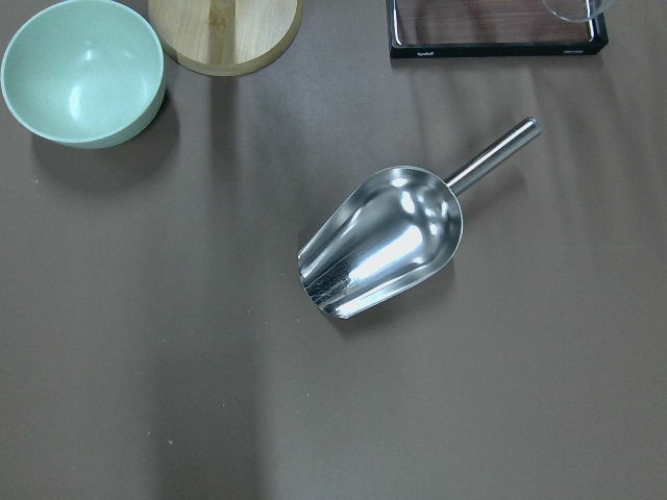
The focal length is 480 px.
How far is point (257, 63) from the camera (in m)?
0.46
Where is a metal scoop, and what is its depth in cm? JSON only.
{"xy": [392, 234], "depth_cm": 41.9}
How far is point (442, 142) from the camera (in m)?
0.46
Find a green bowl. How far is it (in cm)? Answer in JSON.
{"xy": [81, 75], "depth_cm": 44.8}
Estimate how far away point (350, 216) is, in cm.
41.4
